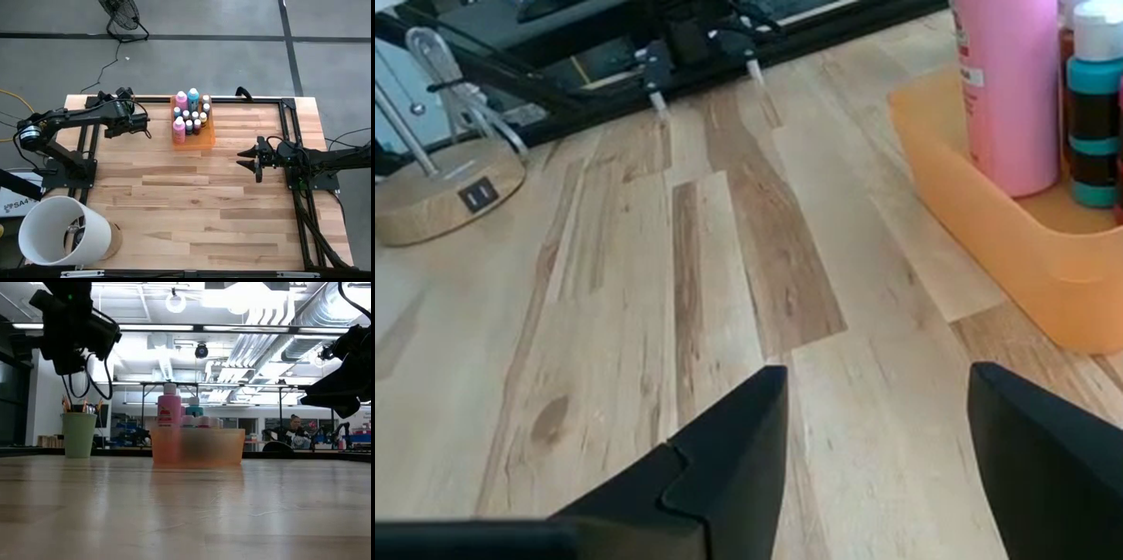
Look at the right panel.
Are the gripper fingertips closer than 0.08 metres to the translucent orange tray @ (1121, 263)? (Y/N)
N
